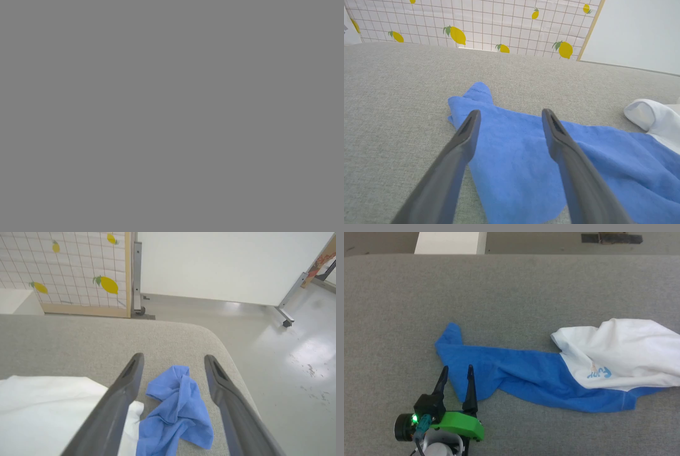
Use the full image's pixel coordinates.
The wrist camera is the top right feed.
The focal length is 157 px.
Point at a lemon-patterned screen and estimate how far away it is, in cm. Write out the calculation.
Position in the image: (481, 19)
Endpoints: (359, 27), (590, 27)
Span in the image = 590 − 359 = 231 px
Actual span ≈ 122.8 cm
Distance from the camera = focal length × actual span / span in the image = 157 × 122.8 / 231 = 83.5 cm
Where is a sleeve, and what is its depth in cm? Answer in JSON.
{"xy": [512, 160], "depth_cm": 15.7}
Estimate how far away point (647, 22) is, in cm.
89.3
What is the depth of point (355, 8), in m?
0.76
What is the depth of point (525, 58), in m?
0.37
